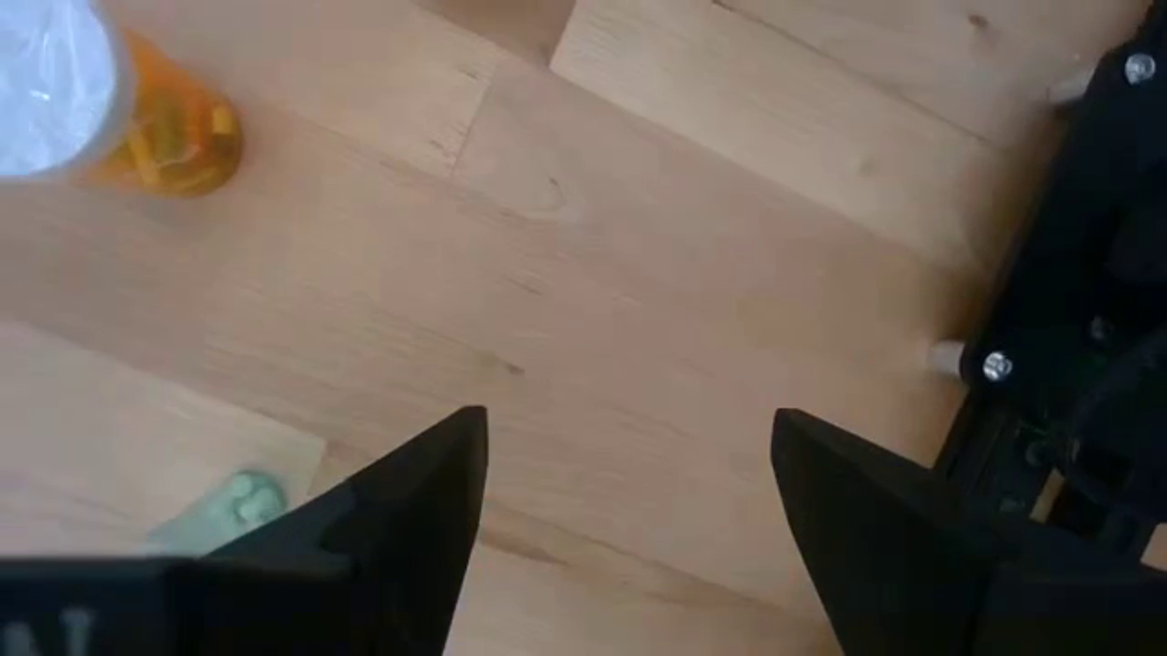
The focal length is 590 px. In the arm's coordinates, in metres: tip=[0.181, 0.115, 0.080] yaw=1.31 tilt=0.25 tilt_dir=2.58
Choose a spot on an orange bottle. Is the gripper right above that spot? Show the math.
Orange bottle: at (128, 121)
Spot straight below the gripper: (589, 348)
Error right in the picture ≈ -0.106 m
Error up in the picture ≈ 0.060 m
Picture right, in the arm's axes = (cos(yaw), sin(yaw)) = (cos(1.31), sin(1.31)) = (0.258, 0.966)
Picture up, in the arm's axes = (-sin(yaw), cos(yaw)) = (-0.966, 0.258)
Move = error right × picture right + error up × picture up = -0.106 × (0.258, 0.966) + 0.060 × (-0.966, 0.258) = (-0.085, -0.087) m
New position = tip + move = (0.181, 0.115) + (-0.085, -0.087) = (0.096, 0.028) m
Distance to move = √((-0.085)² + (-0.087)²) = 0.122 m
Lined up (within 0.02 m)? 0.122 ≥ 0.02, so no
